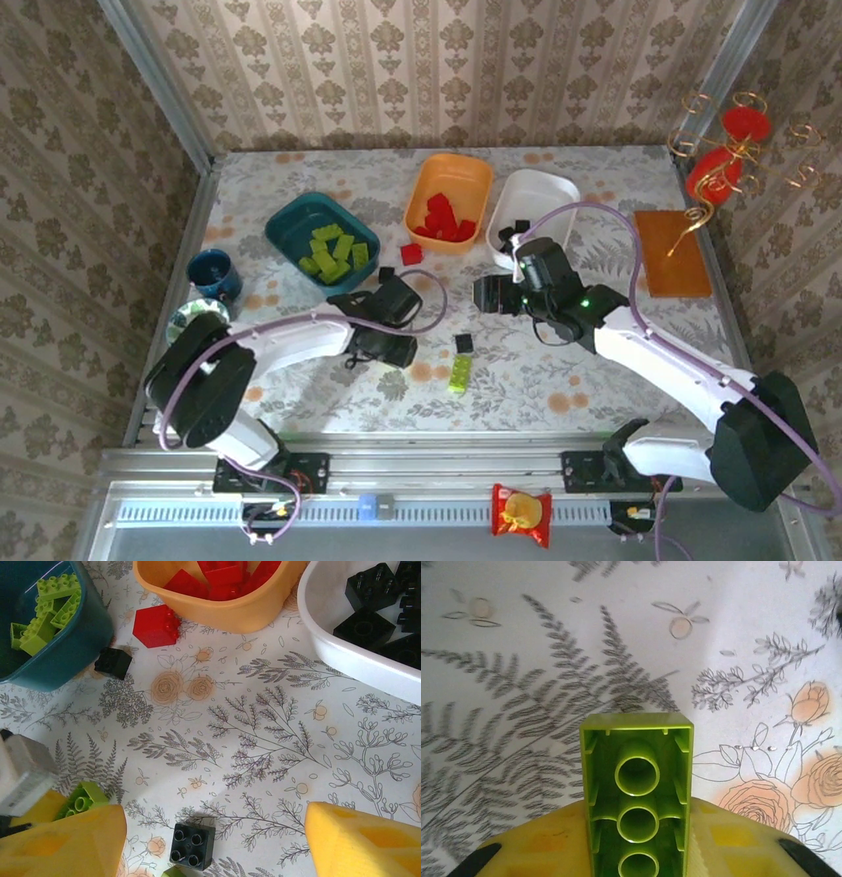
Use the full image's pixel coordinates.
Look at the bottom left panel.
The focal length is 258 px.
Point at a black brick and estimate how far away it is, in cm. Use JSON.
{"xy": [193, 845], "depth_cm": 21.4}
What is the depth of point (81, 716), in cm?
31.9
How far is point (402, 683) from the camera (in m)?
0.17
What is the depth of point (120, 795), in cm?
27.0
